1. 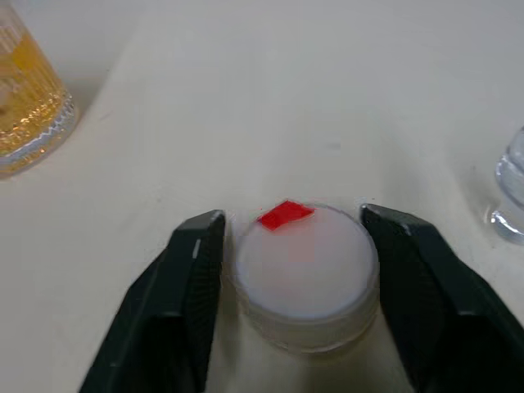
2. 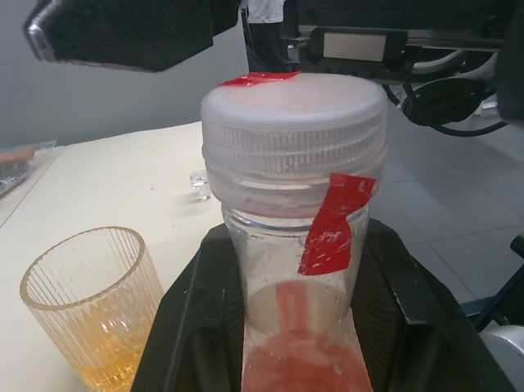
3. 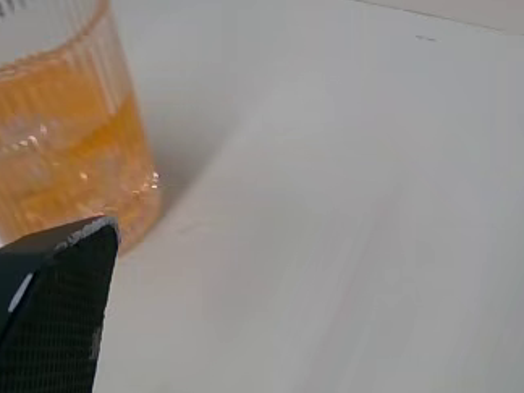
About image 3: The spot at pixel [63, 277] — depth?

78mm from the camera.

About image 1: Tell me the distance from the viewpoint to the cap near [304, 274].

Depth: 81mm.

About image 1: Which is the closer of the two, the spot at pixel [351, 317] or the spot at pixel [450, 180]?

That's the spot at pixel [351, 317].

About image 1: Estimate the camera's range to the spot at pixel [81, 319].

Depth: 92mm.

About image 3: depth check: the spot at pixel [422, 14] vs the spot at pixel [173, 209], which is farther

That would be the spot at pixel [422, 14].

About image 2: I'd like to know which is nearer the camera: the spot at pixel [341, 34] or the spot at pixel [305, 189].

The spot at pixel [305, 189], by the look of it.

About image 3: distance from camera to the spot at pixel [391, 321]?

It's about 223mm away.

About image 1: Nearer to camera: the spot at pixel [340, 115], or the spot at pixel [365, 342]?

The spot at pixel [365, 342], it seems.

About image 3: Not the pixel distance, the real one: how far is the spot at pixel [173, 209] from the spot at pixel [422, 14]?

About 186mm, straight-line.

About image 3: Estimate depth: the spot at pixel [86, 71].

About 195mm.

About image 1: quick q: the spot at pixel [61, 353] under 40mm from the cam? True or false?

False.

